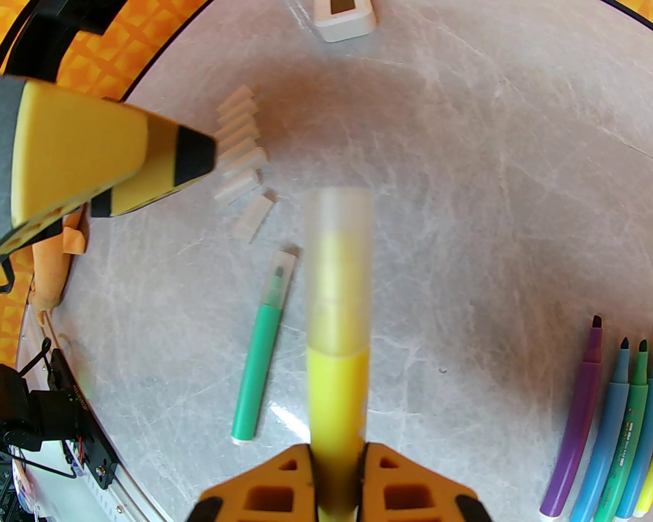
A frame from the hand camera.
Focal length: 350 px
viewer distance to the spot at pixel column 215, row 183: 10.7 in
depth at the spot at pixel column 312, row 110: 9.8 in
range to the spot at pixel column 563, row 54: 7.0 in
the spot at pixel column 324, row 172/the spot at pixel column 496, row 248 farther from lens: The spot at pixel column 324, row 172
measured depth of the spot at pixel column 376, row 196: 8.4 in
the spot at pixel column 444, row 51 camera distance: 8.6 in
